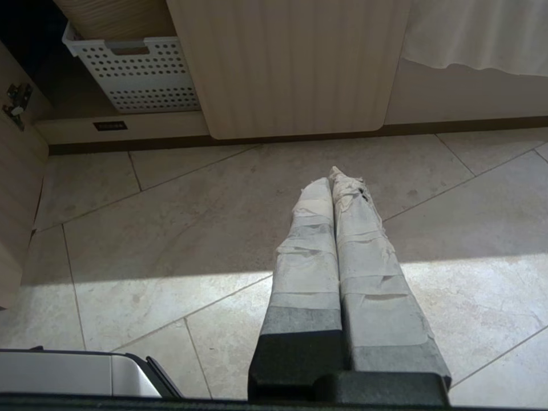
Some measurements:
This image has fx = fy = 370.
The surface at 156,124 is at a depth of 89 cm.
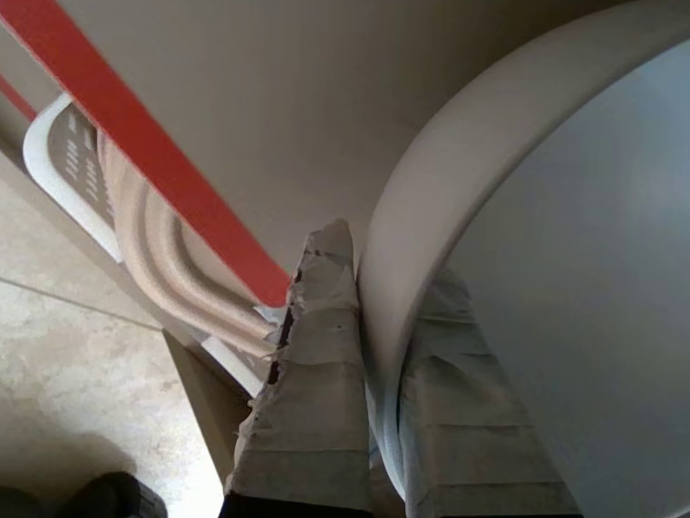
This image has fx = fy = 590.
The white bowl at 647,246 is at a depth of 16 cm.
